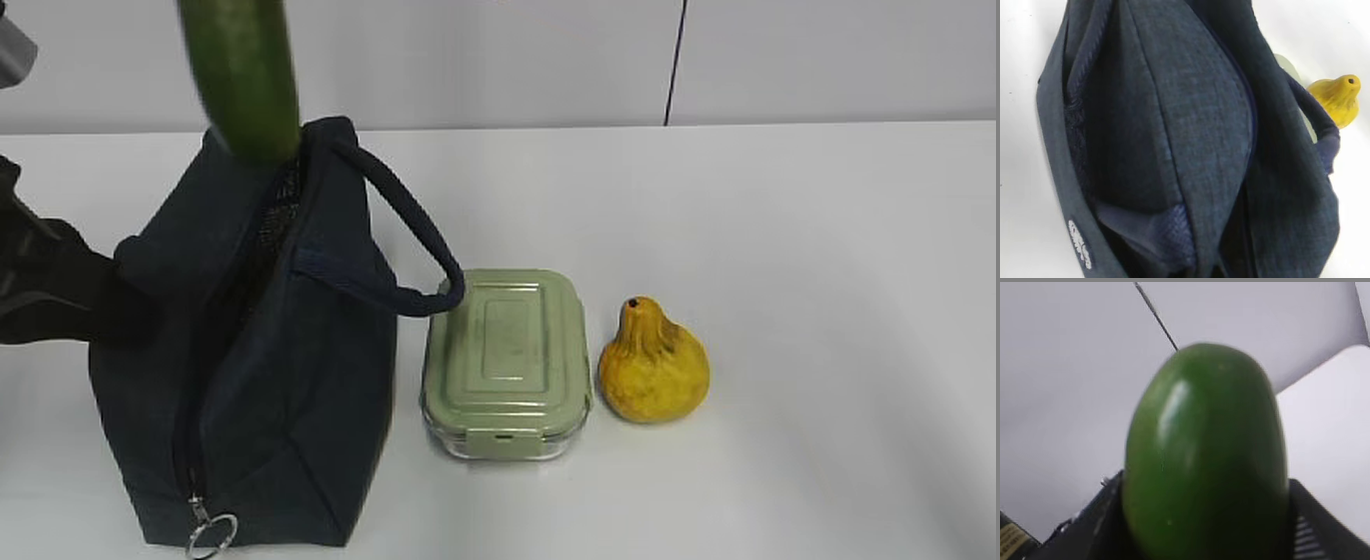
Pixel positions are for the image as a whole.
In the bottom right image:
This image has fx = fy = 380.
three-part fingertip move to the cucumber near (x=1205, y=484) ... 0.00 meters to the right / 0.03 meters up / 0.03 meters back
